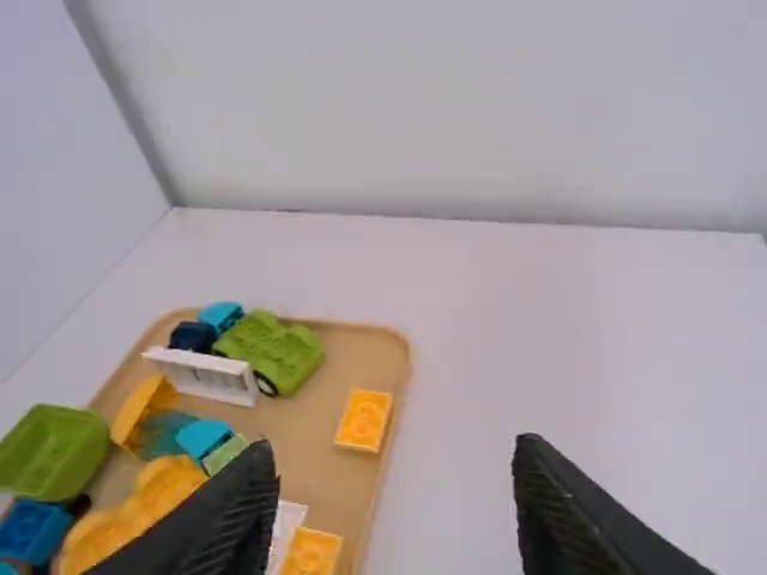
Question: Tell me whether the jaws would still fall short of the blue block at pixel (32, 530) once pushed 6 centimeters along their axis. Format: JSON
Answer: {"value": true}

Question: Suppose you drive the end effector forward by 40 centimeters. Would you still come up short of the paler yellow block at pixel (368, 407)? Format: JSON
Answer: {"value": false}

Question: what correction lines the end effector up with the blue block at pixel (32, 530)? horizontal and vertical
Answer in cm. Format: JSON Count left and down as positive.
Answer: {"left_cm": 24.2, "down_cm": 20.7}

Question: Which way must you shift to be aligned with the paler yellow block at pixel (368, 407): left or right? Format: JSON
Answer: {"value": "left"}

